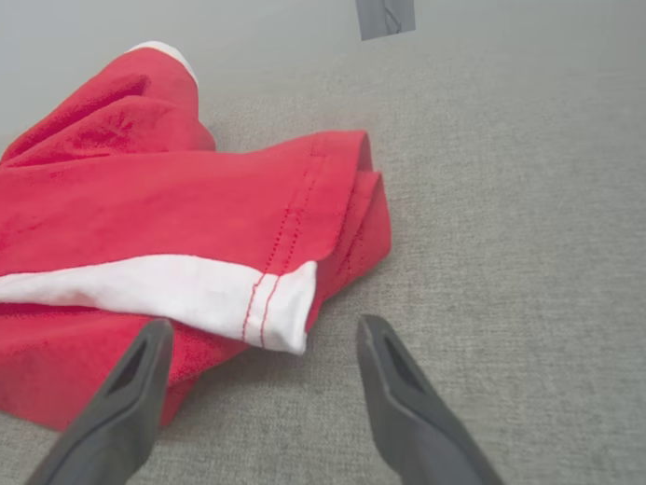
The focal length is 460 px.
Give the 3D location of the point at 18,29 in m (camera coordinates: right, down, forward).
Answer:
(-0.465, -0.329, 0.677)

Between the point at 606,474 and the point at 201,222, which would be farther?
the point at 201,222

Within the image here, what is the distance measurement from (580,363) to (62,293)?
0.522 ft

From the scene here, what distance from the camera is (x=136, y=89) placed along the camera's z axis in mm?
223

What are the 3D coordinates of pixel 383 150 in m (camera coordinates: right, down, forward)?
(0.027, -0.041, 0.222)

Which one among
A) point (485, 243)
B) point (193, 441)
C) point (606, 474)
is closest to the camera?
point (606, 474)

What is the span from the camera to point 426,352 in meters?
0.141

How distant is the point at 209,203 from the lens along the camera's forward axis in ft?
0.507

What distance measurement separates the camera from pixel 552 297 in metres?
0.147

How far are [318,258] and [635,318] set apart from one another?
0.291 ft

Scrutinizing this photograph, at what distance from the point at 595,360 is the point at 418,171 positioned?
102 mm

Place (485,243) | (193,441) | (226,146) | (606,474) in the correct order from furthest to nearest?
(226,146) → (485,243) → (193,441) → (606,474)

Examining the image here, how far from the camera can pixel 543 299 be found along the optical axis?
0.146 meters

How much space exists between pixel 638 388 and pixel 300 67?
11.48 inches

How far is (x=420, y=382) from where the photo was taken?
8.6 centimetres

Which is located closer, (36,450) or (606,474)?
(606,474)

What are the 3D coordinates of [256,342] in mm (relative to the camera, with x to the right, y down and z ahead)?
(-18, 27, 122)

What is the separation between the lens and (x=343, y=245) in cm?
14.6

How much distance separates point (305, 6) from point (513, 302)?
587mm

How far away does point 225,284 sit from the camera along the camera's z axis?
12.8cm

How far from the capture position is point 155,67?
228 millimetres

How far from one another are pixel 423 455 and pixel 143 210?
127 mm

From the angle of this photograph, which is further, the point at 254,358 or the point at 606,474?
the point at 254,358
